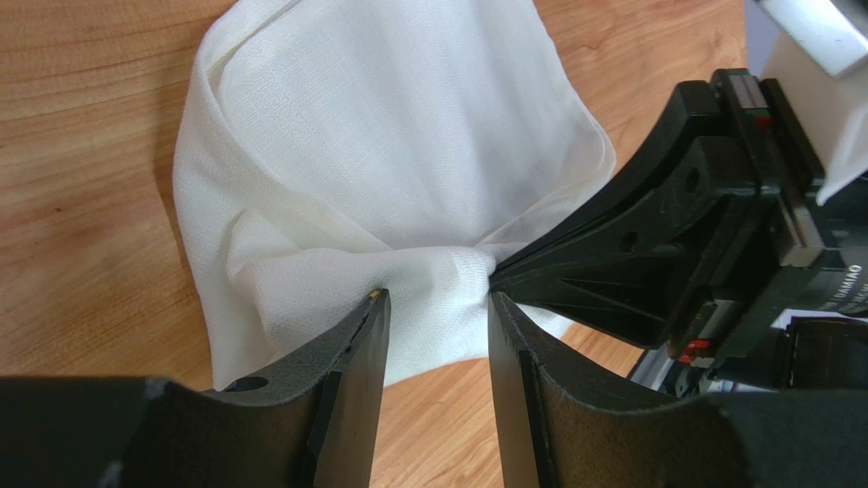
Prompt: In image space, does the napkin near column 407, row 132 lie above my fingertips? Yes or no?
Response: Yes.

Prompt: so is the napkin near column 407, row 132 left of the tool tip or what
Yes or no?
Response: Yes.

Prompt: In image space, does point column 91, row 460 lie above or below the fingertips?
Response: Below.

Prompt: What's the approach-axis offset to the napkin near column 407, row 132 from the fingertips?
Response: 82 mm.

